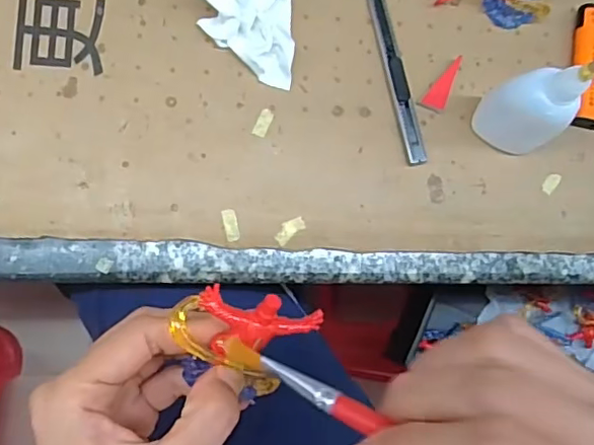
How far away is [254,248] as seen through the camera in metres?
0.337

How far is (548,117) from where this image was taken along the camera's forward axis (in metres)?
0.310

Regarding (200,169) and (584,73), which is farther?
(200,169)

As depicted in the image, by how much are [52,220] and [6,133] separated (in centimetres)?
5.6

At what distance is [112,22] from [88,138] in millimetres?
72

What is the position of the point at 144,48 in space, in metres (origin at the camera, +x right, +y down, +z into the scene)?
(-0.092, -0.104, 0.336)

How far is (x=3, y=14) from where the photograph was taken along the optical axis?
1.065ft

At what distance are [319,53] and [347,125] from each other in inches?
1.90

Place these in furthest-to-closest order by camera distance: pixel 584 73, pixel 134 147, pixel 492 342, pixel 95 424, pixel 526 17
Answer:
pixel 526 17
pixel 134 147
pixel 584 73
pixel 95 424
pixel 492 342

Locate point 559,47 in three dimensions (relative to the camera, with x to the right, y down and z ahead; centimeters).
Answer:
(17.3, -11.6, 38.1)

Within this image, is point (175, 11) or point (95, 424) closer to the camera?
point (95, 424)

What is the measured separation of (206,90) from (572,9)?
25.1 centimetres

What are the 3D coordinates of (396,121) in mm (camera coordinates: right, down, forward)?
(61, -62, 351)

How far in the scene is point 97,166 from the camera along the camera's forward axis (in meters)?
0.322

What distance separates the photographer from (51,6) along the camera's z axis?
0.330 m

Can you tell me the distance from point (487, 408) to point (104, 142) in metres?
0.254

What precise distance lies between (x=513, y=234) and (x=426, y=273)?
0.060 m

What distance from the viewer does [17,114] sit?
31.9 centimetres

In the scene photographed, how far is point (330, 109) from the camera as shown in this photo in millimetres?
349

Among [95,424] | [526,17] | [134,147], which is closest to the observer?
[95,424]

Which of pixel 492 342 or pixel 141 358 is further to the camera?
pixel 141 358

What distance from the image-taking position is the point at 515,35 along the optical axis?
0.377m

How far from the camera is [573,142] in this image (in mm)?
371
